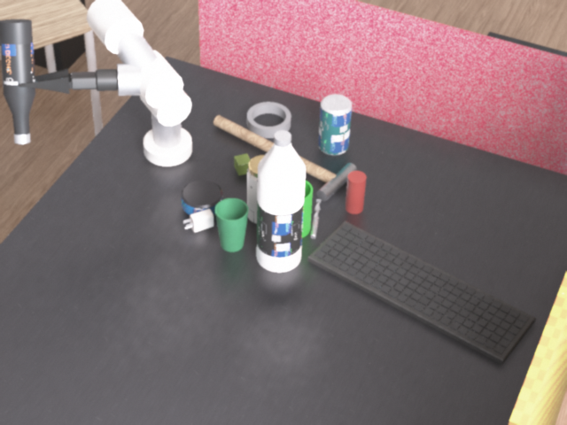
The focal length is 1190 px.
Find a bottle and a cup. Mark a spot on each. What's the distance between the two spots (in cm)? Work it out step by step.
Bottle: pixel (18, 73), depth ≈ 221.9 cm
Cup: pixel (231, 223), depth ≈ 229.8 cm
Gap across the image ≈ 48.4 cm
Depth gap = 229.8 - 221.9 = 7.9 cm
Total distance = √(gap across the image² + depth gap²) = √(48.4² + 7.9²) = 49.0 cm
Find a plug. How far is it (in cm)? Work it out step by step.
Pixel: (200, 220)
Edge pixels: (186, 225), (212, 217)
Span in pixels = √((212 - 186)² + (225 - 217)²) = 27 px
True span ≈ 5.5 cm
Distance from the camera = focal length · true span / span in pixels = 1190 · 5.5 / 27 = 242.4 cm
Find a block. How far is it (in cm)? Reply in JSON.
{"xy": [242, 164], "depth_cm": 251.1}
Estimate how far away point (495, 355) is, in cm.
217.2
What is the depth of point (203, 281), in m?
2.306
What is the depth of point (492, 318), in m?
2.237
